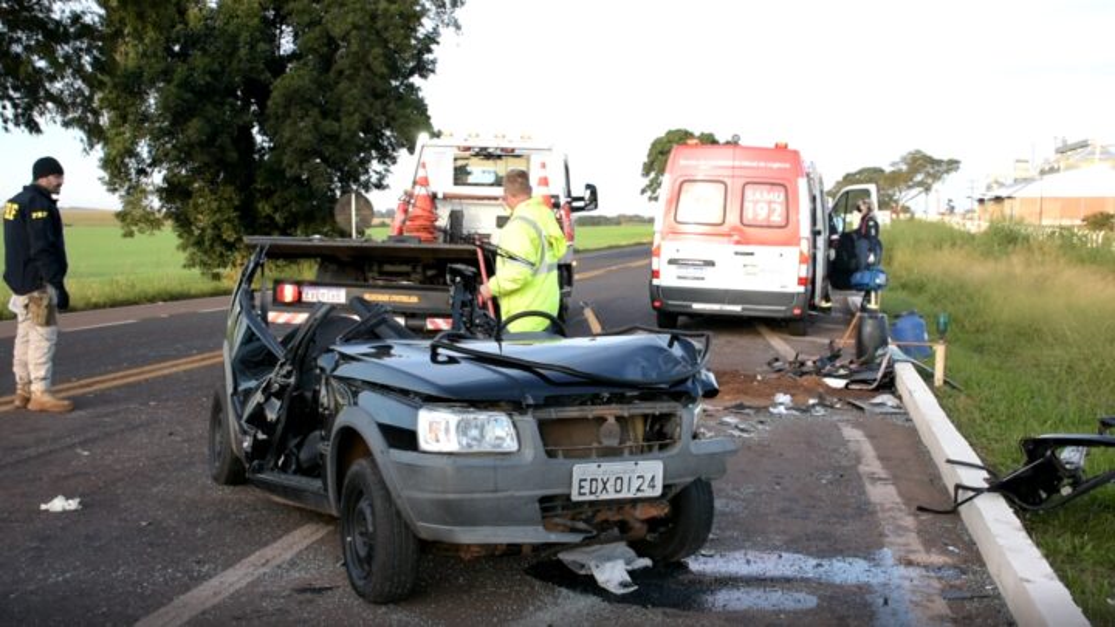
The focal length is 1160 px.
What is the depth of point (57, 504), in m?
6.531
